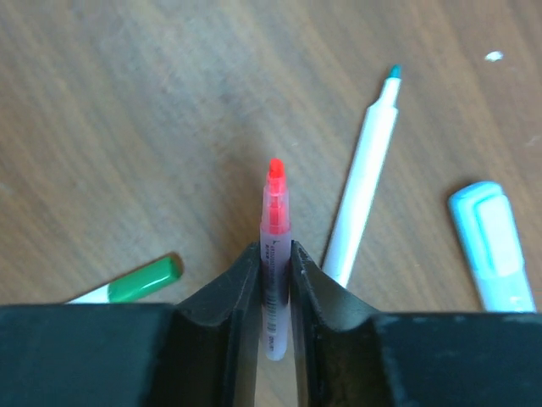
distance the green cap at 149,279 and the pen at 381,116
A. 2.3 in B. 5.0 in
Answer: B
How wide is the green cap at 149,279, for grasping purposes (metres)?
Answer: 0.012 m
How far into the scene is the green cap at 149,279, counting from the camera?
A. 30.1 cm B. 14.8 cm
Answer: B
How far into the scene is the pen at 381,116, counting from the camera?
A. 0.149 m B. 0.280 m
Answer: A
